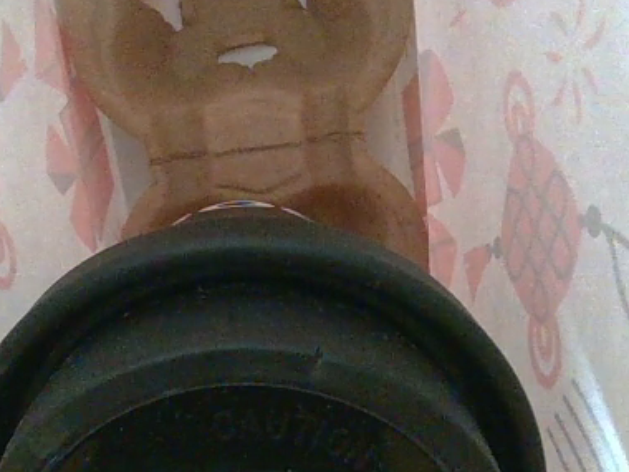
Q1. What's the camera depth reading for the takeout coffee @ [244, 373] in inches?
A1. 2.7 inches

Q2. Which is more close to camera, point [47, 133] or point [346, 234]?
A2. point [346, 234]

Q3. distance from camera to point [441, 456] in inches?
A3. 2.9 inches

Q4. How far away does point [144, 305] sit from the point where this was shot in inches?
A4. 3.2 inches

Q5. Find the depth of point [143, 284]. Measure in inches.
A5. 3.2 inches

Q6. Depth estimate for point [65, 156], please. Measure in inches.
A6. 7.5 inches

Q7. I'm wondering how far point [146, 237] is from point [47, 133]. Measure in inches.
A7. 4.4 inches

